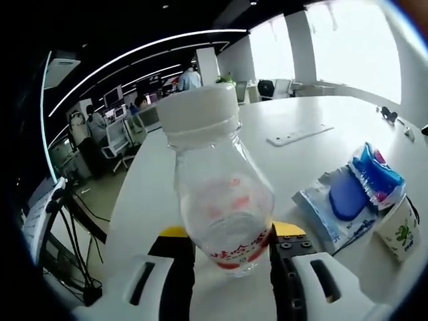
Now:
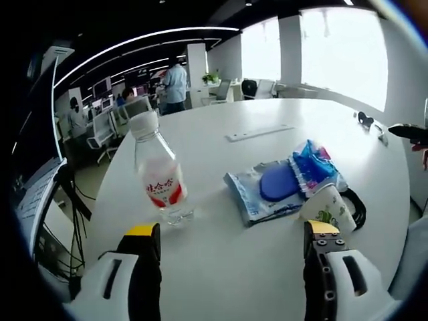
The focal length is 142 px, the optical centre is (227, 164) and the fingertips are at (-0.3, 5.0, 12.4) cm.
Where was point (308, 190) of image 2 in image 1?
[380, 203]
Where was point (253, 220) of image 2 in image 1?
[337, 249]
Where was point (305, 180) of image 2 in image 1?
[374, 191]
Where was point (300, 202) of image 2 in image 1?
[372, 217]
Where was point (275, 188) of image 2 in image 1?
[348, 204]
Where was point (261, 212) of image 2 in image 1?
[342, 237]
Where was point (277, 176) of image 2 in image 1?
[346, 189]
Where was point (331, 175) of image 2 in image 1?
[399, 184]
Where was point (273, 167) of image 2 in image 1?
[338, 177]
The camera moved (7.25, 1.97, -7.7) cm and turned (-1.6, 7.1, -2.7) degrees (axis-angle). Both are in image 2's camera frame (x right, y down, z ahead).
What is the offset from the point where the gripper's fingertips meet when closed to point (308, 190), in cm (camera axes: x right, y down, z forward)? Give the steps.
Match in image 1: (380, 203)
Lens distortion: too large to triangulate
Depth by eye ~ 22.6 cm
Right of the camera ~ 14.9 cm
Down from the camera ~ 4.8 cm
Offset = (right, down, depth) - fingertips = (14.9, 4.8, 22.6) - (-0.3, 5.0, 12.4) = (15.2, -0.2, 10.2) cm
If I closed now, would that point be between the fingertips? no
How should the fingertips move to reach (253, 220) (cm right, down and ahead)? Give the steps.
Match in image 1: (337, 249)
Lens distortion: too large to triangulate
Depth by eye ~ 20.3 cm
Right of the camera ~ 4.0 cm
Down from the camera ~ 8.5 cm
Offset = (right, down, depth) - fingertips = (4.0, 8.5, 20.3) - (-0.3, 5.0, 12.4) = (4.3, 3.5, 7.9) cm
If I closed now, would that point be between the fingertips? no
